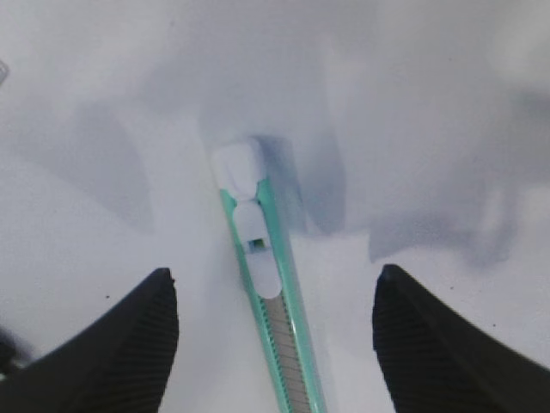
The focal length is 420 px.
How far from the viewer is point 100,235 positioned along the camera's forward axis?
0.463 ft

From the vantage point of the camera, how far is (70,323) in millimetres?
152

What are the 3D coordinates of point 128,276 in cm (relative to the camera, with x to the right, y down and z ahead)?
(-5.1, 3.0, 14.6)

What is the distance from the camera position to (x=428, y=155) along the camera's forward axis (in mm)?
131

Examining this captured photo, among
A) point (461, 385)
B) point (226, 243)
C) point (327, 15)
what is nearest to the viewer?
point (461, 385)

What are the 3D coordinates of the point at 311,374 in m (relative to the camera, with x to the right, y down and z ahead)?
(0.012, 0.064, 0.148)

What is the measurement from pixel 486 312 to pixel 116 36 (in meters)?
0.150

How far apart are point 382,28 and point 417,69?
0.015m

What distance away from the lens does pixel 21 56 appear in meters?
0.124

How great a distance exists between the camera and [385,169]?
0.436 ft

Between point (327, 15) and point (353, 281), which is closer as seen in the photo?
point (327, 15)

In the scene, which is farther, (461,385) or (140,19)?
(140,19)

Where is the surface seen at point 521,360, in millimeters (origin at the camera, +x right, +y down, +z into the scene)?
(42, 29, 73)

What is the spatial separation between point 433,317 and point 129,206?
0.097 meters

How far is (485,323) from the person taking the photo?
0.149m

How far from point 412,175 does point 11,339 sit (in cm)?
15.2

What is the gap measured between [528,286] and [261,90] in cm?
11.1

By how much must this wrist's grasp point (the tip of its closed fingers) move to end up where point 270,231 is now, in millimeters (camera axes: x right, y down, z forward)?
(-1, -13, 7)

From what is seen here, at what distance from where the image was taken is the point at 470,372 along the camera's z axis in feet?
0.227

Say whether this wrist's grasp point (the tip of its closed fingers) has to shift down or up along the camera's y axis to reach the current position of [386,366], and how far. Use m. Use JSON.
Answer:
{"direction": "down", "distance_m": 0.020}

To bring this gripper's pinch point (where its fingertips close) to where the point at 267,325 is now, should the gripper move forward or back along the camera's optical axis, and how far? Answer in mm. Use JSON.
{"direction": "forward", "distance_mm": 19}

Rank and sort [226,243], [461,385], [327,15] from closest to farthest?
[461,385]
[327,15]
[226,243]

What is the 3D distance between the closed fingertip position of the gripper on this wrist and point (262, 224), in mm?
16

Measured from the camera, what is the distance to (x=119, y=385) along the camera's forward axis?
0.079 m

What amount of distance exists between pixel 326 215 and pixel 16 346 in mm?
122

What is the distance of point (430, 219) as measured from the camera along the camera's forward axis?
13.8 centimetres
